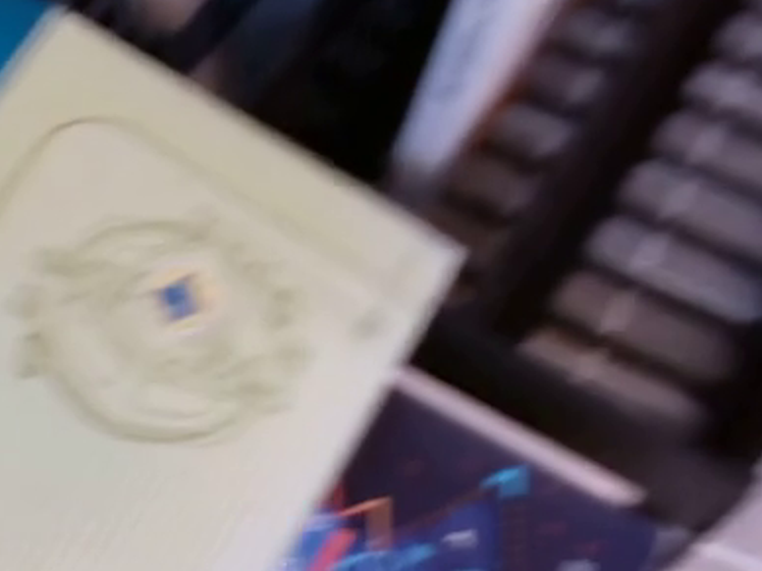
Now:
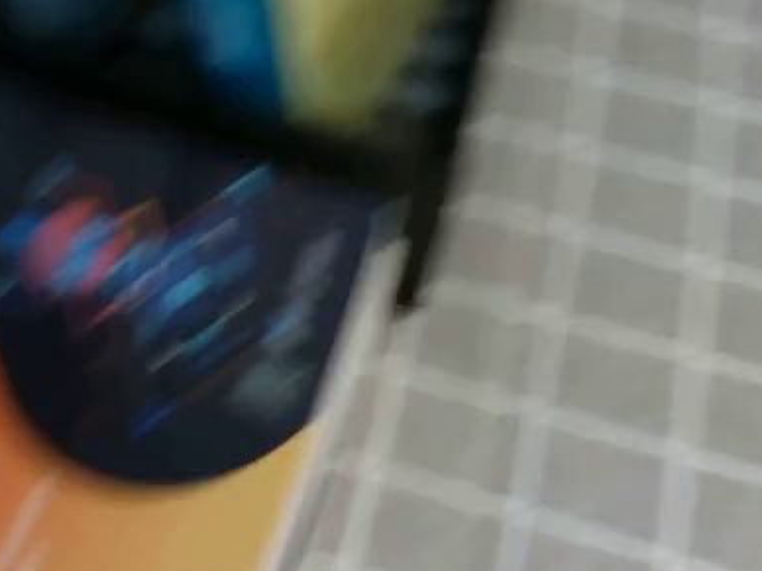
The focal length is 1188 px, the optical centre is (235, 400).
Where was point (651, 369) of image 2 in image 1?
out of view
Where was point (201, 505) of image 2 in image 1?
out of view
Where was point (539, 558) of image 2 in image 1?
out of view
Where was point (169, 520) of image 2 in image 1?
out of view
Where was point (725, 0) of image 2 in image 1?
out of view
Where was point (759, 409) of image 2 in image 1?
out of view
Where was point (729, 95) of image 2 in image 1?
out of view
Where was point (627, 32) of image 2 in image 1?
out of view
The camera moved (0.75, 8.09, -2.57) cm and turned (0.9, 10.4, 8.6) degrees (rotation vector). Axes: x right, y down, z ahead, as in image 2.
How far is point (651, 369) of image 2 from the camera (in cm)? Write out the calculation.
In image 1: out of view, so can't triangulate
Estimated depth ≈ 41.3 cm
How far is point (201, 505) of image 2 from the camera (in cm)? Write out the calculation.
In image 1: out of view, so can't triangulate
Estimated depth ≈ 28.6 cm
